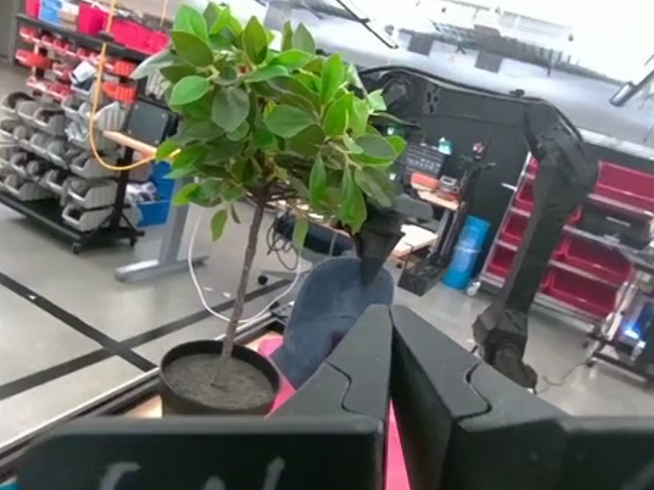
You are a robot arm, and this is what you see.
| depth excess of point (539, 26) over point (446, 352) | 445.5 cm |
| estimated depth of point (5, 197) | 344.4 cm |
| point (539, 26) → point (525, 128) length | 481.3 cm |
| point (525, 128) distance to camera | 58.7 cm |
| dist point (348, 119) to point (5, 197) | 387.9 cm |
